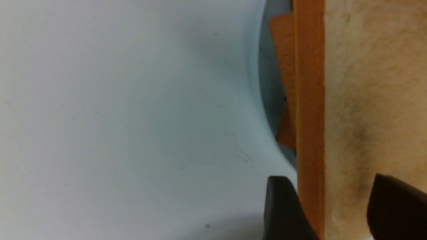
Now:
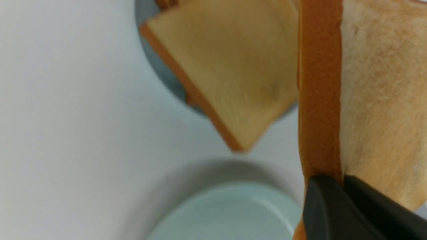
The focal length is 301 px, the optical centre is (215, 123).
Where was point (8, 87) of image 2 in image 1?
[50, 39]
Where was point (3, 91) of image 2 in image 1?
[41, 43]
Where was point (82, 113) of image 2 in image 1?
[136, 109]
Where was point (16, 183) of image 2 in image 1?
[13, 179]
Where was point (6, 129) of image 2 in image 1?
[26, 98]
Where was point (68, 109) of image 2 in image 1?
[120, 97]
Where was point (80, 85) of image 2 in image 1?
[148, 70]
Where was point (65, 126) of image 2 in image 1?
[108, 119]
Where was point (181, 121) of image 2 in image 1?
[248, 155]
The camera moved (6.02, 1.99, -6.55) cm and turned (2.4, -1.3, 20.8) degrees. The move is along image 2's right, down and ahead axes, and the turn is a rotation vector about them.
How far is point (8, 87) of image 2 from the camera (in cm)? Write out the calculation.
Match in image 1: (50, 39)
Lens distortion: small
Corrected for the turn = (50, 39) rotated by (-2.4, 1.3, -20.8) degrees = (43, 114)
Parallax in x = 43 - 8 = 35 px
Pixels from centre = 43 - 215 = -172 px
Depth = (focal length × move right - pixels from centre × move ahead) / parallax = (301 × 6.02 - (-172) × (-6.55)) / 35 = (1812.02 - 1126.6) / 35 = 685.42 / 35 = 19.6 cm
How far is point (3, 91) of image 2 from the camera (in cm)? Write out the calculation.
Match in image 1: (41, 43)
Lens distortion: small
Corrected for the turn = (41, 43) rotated by (-2.4, 1.3, -20.8) degrees = (36, 121)
Parallax in x = 36 - 3 = 33 px
Pixels from centre = 36 - 215 = -179 px
Depth = (focal length × move right - pixels from centre × move ahead) / parallax = (301 × 6.02 - (-179) × (-6.55)) / 33 = (1812.02 - 1172.45) / 33 = 639.57 / 33 = 19.4 cm
